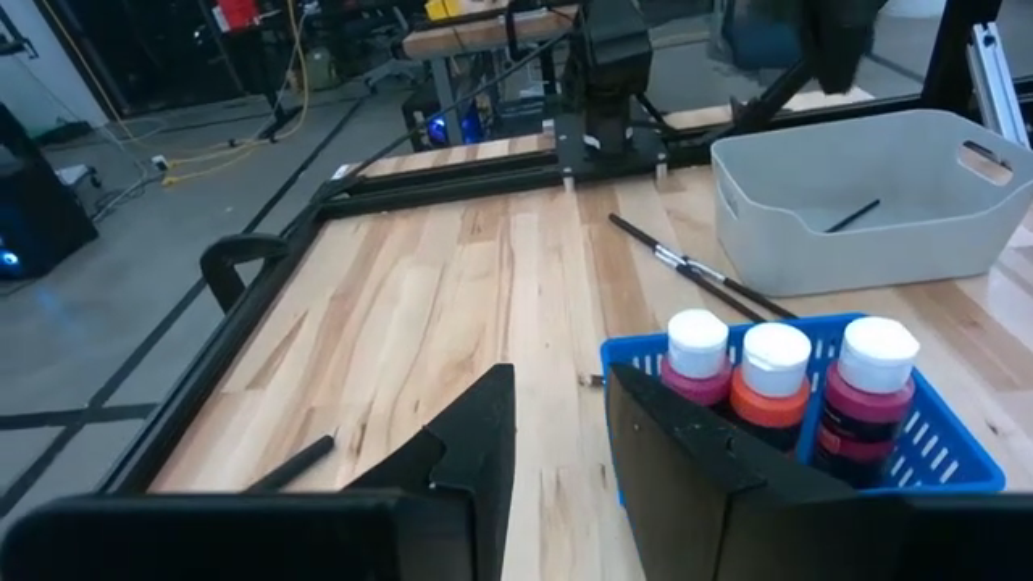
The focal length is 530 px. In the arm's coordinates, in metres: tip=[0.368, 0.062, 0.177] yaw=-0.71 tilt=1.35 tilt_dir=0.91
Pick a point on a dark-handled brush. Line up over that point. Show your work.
Dark-handled brush: pixel (690, 267)
Going straight down, the gripper lands: below the image
Offset right in the image ≈ 0.103 m
Offset up in the image ≈ 0.307 m
Image right, in the arm's axes = (cos(yaw), sin(yaw)) = (cos(-0.71), sin(-0.71)) = (0.758, -0.652)
Image up, in the arm's axes = (-sin(yaw), cos(yaw)) = (0.652, 0.758)
Move = offset right × image right + offset up × image up = 0.103 × (0.758, -0.652) + 0.307 × (0.652, 0.758) = (0.278, 0.166) m
Target = tip + move = (0.368, 0.062) + (0.278, 0.166) = (0.646, 0.228) m
Length of the move = √(0.278² + 0.166²) = 0.324 m
Lined up before the move (within 0.02 m)? 0.324 ≥ 0.02, so no
